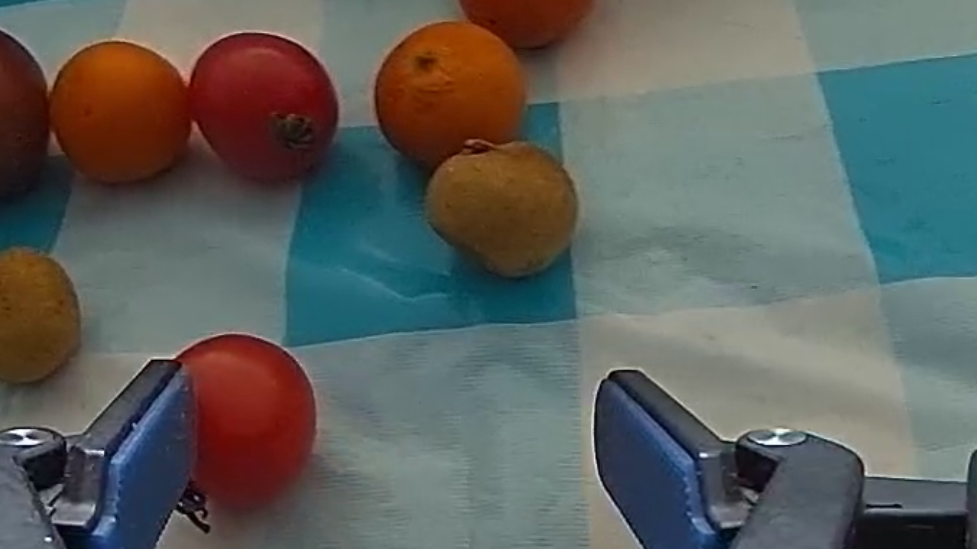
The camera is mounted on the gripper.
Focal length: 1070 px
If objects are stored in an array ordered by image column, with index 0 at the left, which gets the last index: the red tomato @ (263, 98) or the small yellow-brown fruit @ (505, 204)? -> the small yellow-brown fruit
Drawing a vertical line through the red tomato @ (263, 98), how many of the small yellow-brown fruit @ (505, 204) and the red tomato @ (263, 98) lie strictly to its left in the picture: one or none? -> none
